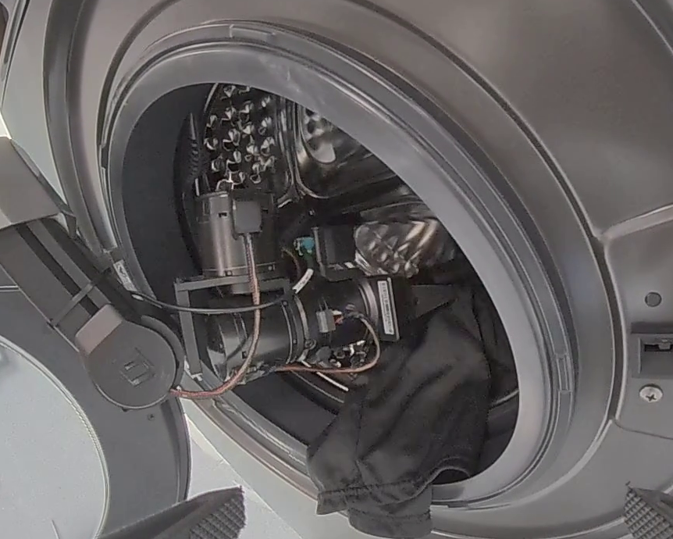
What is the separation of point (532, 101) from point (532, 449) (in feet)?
0.51

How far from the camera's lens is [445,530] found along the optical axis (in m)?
0.28

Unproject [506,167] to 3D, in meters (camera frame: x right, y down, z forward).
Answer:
(0.050, -0.031, 0.112)

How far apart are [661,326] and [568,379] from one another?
0.139 ft

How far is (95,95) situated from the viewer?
225 millimetres

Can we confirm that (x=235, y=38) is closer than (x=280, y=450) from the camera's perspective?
Yes

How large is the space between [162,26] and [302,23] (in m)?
0.08

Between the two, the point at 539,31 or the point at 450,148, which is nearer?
the point at 539,31

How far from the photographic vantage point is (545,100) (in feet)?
0.31

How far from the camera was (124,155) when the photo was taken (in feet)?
0.76

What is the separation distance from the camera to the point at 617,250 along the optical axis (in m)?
0.10

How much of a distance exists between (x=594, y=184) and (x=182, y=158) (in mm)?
277

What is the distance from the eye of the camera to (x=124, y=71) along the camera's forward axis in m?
0.20

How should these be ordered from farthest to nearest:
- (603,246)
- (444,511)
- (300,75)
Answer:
(444,511) > (300,75) > (603,246)

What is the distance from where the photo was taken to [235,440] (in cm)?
41.8

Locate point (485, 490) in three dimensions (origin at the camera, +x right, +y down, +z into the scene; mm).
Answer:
(84, 132, 210)

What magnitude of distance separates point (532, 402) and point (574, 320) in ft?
0.16

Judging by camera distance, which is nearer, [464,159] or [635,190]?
[635,190]

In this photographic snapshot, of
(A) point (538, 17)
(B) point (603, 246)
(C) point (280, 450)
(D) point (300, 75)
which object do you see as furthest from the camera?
(C) point (280, 450)

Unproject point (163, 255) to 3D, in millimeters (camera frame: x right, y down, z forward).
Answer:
(-141, -12, 328)

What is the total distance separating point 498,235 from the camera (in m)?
0.12

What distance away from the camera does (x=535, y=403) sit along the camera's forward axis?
150mm
